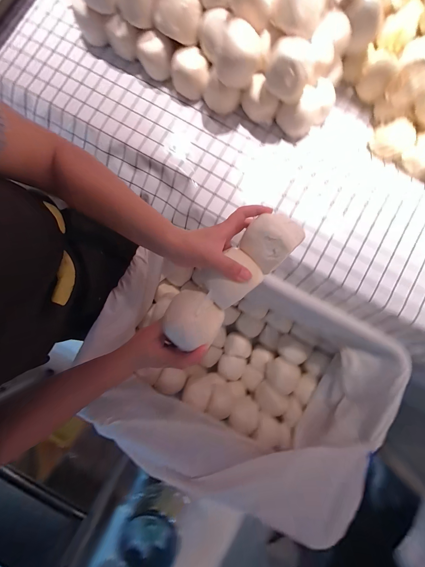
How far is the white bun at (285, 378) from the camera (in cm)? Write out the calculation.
Endpoints: (266, 367), (297, 384)
True size ≈ 9.8 cm
Size in pixels = √((297 - 266)² + (384 - 367)²) = 35 px
Focal length ≈ 220 px
Depth = focal length × true size / size in pixels = 220 × 9.8 / 35 = 61.6 cm
